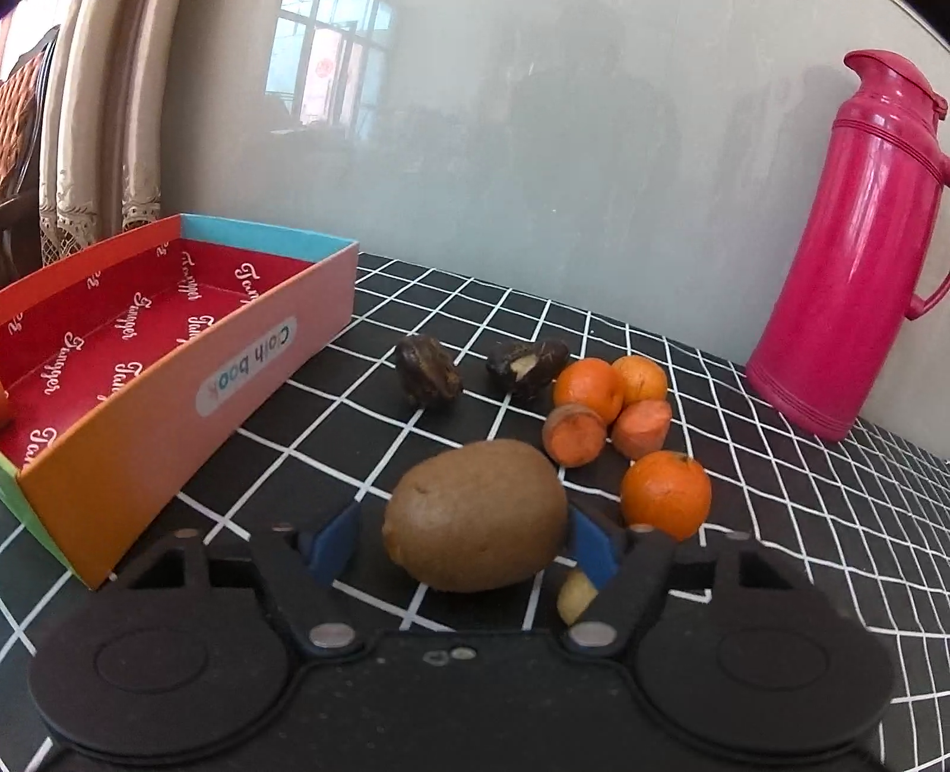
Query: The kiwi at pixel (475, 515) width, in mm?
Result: 58 millimetres.
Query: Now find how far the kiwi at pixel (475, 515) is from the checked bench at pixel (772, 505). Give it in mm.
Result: 207 millimetres.
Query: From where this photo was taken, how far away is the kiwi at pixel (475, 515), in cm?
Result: 12.4 centimetres.
